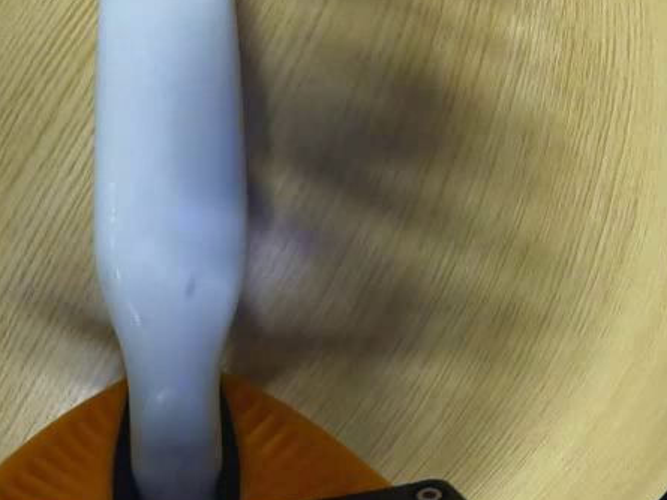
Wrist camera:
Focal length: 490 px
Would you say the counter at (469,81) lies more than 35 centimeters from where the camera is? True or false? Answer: False.
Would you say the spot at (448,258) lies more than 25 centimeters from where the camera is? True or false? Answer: False.
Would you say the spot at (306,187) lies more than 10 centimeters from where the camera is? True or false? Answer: True.
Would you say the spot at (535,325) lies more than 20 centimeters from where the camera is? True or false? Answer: False.
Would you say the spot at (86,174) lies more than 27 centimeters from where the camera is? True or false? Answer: False.
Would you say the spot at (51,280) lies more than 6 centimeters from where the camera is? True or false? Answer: True.
